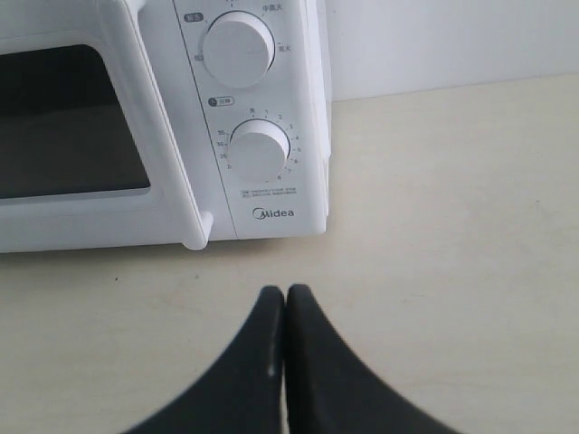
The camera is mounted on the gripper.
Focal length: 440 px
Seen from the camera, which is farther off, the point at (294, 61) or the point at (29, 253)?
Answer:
The farther one is the point at (29, 253).
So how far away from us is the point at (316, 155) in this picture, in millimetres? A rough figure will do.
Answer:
Roughly 348 millimeters.
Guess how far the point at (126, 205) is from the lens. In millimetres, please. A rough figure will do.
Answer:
I'd say 389 millimeters.
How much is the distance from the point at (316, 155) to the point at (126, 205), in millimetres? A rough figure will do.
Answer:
The distance is about 172 millimeters.
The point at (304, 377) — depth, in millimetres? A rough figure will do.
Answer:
Its depth is about 78 millimeters.
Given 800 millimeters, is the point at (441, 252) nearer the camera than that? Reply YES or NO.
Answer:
YES
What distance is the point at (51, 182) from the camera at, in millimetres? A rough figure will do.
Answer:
Around 396 millimeters.
